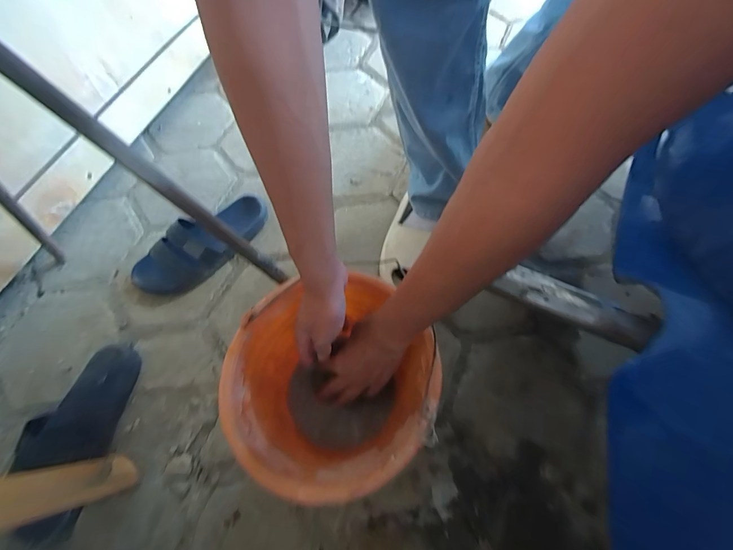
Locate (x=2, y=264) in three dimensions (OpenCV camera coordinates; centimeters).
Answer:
(-61.6, -1.8, 59.2)

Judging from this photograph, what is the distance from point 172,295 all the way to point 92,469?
262 mm

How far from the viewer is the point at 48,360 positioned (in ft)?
1.825

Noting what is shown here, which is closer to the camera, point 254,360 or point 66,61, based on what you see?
point 254,360

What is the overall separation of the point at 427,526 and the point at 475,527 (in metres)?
0.060

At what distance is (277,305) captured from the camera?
43.0 cm

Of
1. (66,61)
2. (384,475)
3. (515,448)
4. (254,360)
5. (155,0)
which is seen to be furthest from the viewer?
(155,0)

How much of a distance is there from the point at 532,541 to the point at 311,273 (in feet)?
1.392

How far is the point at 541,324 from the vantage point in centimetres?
57.1

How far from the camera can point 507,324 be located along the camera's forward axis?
57.2cm

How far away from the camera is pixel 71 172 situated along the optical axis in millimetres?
647

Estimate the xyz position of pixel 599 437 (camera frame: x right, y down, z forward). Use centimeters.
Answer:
(31.7, 22.0, 47.5)

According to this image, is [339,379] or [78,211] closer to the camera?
[339,379]

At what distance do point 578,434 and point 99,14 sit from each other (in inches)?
40.77

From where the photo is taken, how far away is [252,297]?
0.604m

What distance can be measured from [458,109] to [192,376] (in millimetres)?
531

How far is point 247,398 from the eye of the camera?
0.409 meters

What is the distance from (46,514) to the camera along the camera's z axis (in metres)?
0.384

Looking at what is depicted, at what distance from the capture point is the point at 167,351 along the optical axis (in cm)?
56.1

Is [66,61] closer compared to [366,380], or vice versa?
[366,380]

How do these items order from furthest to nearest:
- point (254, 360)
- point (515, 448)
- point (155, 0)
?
point (155, 0) → point (515, 448) → point (254, 360)

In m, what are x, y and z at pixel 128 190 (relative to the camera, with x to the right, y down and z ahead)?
(-0.492, -0.174, 0.722)

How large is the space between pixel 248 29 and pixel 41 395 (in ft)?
2.030
